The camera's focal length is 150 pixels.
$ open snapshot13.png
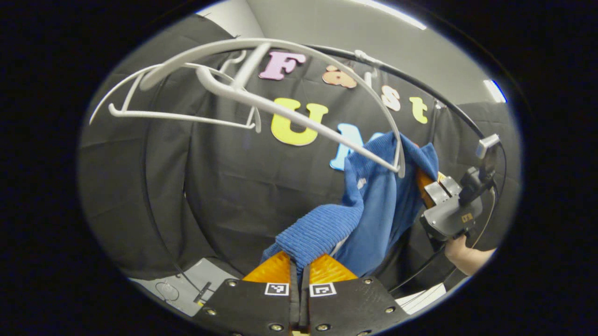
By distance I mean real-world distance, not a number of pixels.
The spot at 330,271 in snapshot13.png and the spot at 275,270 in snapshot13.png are 3.9 cm apart.
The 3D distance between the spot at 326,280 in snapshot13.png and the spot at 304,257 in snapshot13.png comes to 2.7 cm.
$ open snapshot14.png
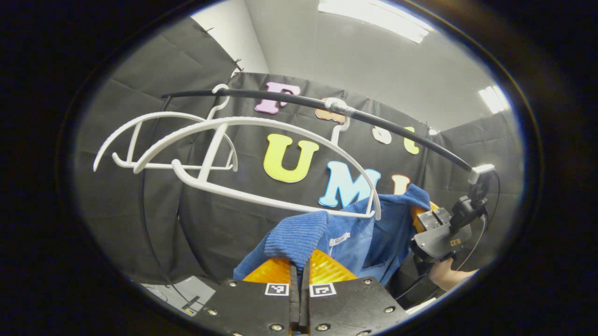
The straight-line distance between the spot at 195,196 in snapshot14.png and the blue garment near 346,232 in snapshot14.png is 96.3 cm.
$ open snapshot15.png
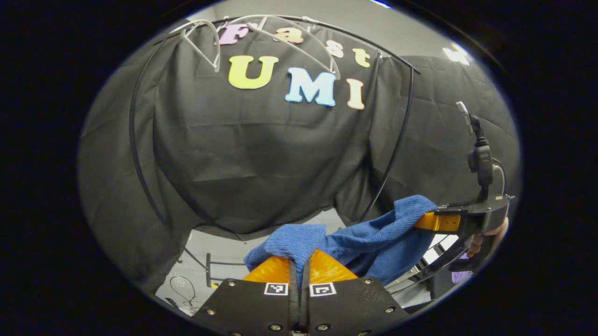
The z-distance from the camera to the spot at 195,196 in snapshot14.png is 79.2 cm.
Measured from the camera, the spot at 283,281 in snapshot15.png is 7.0 cm away.
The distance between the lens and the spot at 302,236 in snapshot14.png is 11.1 cm.
